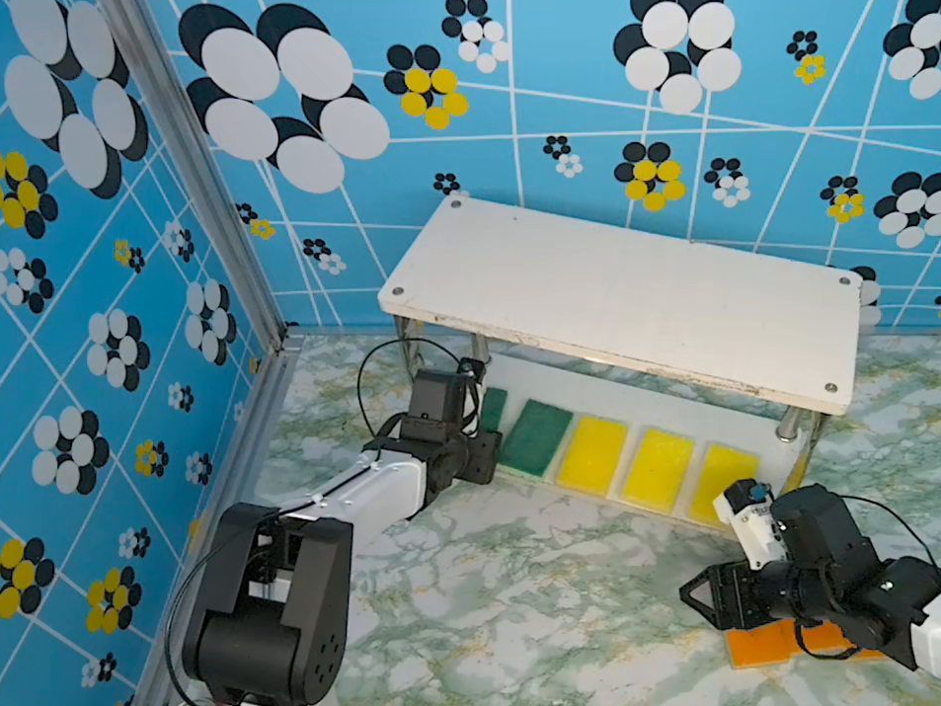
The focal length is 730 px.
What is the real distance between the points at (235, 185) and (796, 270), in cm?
79.2
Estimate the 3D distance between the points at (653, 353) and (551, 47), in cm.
45.2
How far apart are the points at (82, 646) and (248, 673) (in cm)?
45.3
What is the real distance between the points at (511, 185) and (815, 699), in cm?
79.2
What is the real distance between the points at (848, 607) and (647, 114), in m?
0.680
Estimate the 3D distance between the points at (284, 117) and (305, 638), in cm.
75.3
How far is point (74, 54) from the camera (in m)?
0.786
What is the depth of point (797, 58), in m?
0.919
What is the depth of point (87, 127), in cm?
81.3
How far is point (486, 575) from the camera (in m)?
0.954
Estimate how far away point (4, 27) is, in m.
0.703
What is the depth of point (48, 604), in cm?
75.0
